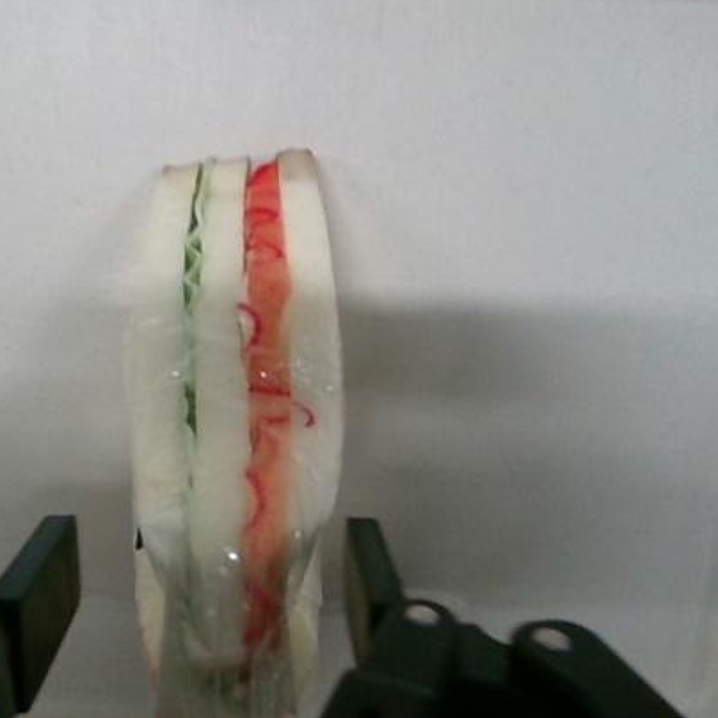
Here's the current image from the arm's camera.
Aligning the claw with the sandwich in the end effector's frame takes 0.006 m right and 0.027 m up.
